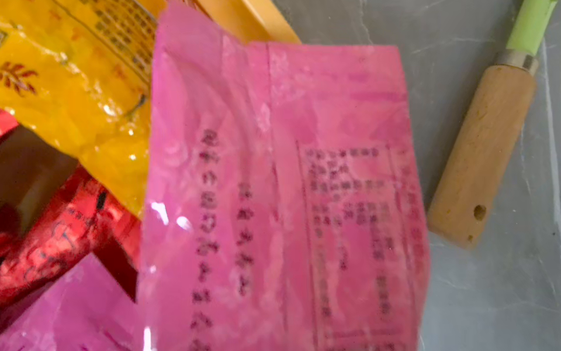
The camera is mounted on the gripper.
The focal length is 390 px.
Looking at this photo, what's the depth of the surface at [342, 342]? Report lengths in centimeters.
6.6
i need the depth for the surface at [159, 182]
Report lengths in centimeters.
6.3
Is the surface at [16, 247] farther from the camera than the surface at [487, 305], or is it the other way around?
surface at [487, 305]
